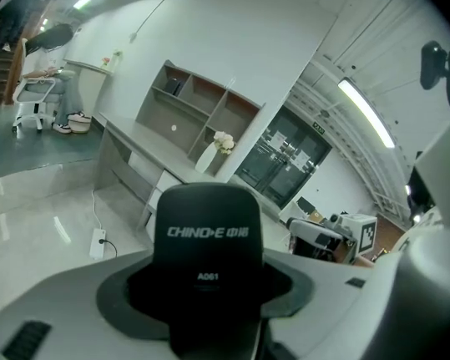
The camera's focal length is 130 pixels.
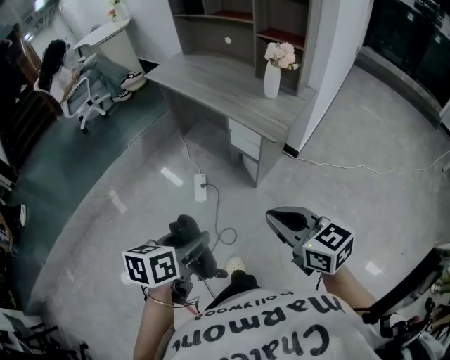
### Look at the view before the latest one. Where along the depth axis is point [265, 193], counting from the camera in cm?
Roughly 386 cm

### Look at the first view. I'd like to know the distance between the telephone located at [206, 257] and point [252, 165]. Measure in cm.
Roughly 376 cm

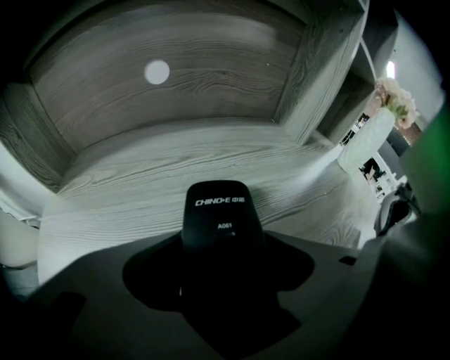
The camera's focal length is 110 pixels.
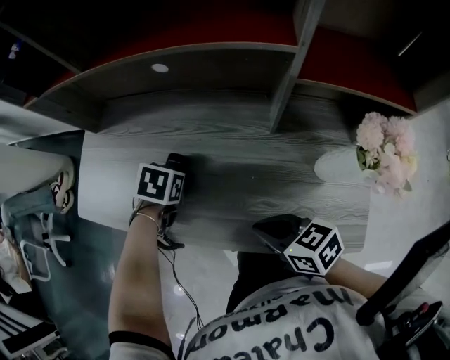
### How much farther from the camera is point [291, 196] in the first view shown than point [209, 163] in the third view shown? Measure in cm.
351 cm

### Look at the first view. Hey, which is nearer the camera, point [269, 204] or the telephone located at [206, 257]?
The telephone located at [206, 257]

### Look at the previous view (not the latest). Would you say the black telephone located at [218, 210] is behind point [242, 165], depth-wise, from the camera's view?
Nope

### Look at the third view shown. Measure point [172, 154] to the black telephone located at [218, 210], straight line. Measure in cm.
Roughly 13 cm

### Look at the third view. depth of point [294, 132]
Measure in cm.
Roughly 22 cm

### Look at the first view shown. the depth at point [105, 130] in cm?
Roughly 66 cm

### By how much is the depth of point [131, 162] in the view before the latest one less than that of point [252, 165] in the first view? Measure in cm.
356 cm

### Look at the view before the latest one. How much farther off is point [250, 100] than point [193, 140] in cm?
Roughly 4 cm

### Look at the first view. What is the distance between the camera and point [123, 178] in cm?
Roughly 93 cm

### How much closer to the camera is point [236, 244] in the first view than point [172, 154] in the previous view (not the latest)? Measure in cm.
9 cm

